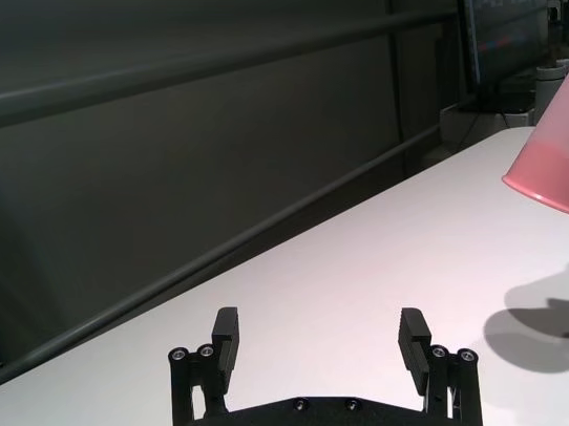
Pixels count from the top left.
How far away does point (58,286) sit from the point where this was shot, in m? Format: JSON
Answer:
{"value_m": 0.799}
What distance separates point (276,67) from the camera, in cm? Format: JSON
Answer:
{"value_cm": 107.5}
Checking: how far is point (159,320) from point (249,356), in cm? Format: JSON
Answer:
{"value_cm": 12.4}
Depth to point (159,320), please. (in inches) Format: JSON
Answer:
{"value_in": 16.8}
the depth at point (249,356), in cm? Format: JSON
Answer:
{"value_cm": 35.4}
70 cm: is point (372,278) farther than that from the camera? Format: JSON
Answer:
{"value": false}
